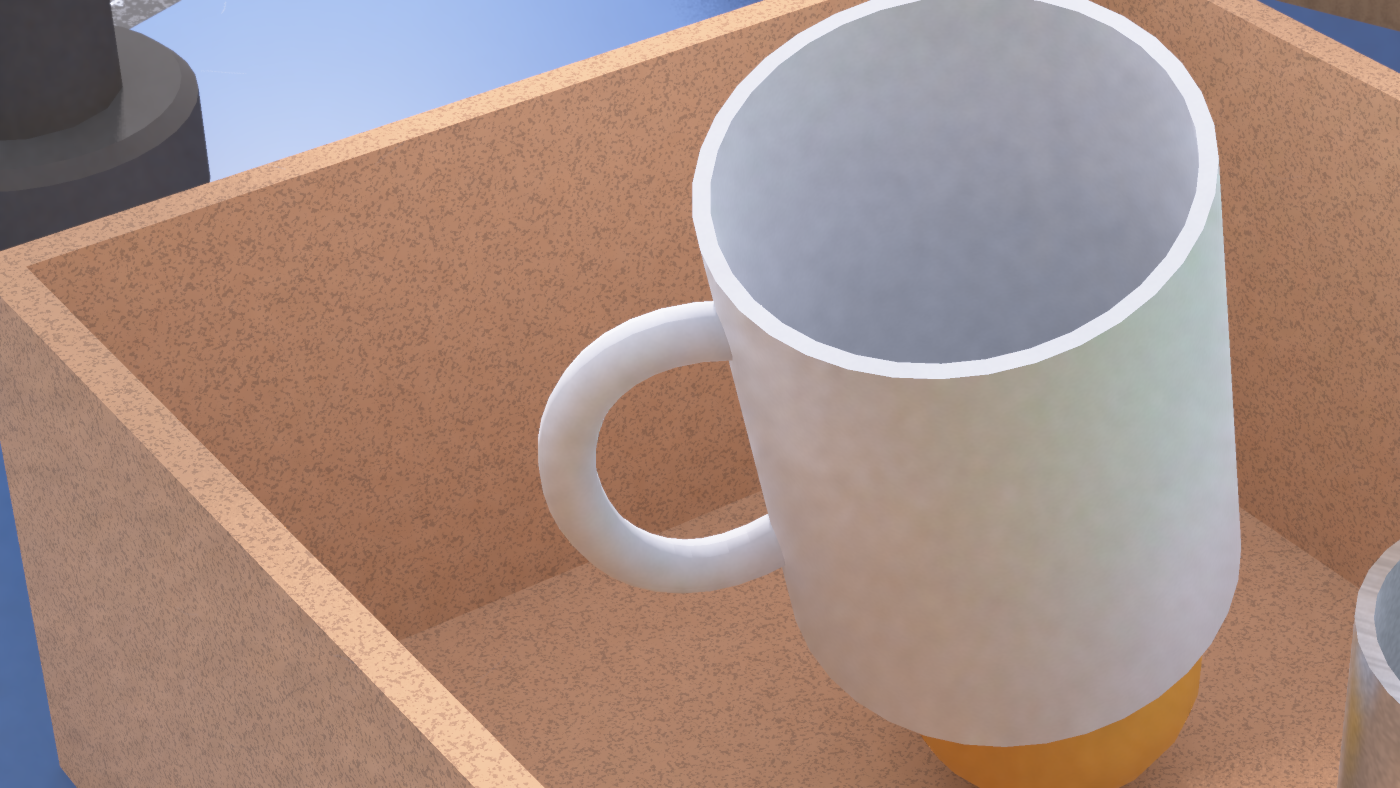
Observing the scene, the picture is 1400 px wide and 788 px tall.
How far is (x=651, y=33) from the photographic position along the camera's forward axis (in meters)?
0.918

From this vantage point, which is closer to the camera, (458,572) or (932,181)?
(932,181)

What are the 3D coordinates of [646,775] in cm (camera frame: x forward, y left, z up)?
(63.3, 1.1, -7.7)

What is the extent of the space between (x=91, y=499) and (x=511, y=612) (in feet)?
0.451

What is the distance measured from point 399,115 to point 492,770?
0.449m

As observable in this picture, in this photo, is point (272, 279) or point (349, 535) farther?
point (349, 535)

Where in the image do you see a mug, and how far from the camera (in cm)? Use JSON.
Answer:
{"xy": [967, 480], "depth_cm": 50.3}

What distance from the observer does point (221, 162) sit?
860mm

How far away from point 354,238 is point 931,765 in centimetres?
15.6

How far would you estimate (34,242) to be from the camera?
58.6cm

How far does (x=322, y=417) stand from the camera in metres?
0.634

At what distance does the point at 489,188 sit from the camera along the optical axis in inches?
24.87

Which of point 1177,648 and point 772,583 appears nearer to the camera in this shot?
point 1177,648

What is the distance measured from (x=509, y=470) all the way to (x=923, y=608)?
15.6cm

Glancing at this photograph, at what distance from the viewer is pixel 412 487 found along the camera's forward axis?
65.6 cm

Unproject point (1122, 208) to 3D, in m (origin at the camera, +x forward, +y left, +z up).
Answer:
(0.558, -0.075, 0.033)

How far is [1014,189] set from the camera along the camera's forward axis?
569 mm

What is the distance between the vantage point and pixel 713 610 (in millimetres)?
678
